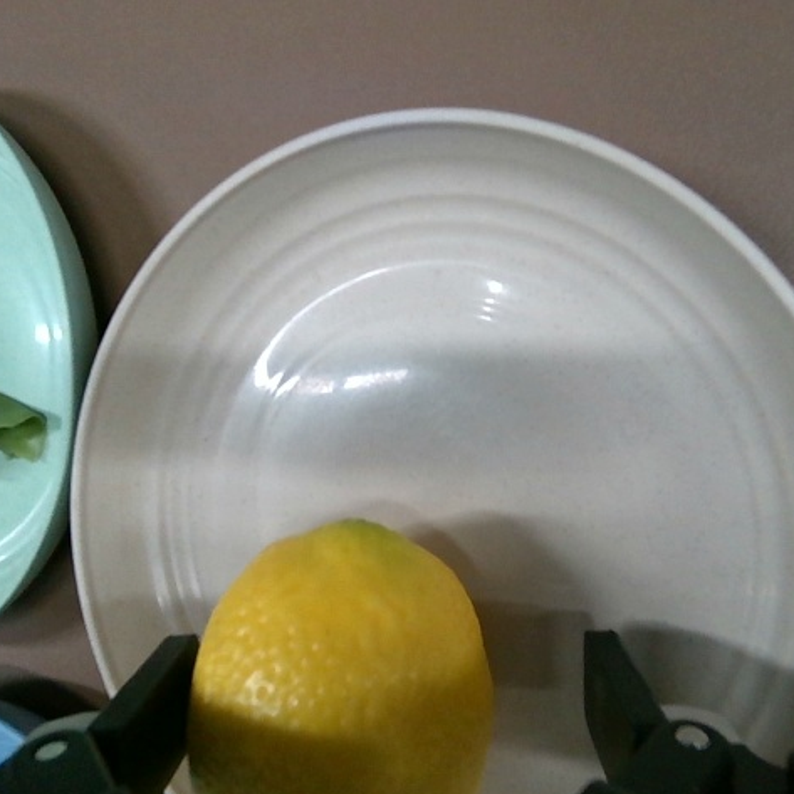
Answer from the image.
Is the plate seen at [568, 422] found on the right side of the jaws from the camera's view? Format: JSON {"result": true}
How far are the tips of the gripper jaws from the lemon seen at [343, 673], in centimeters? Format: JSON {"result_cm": 5}
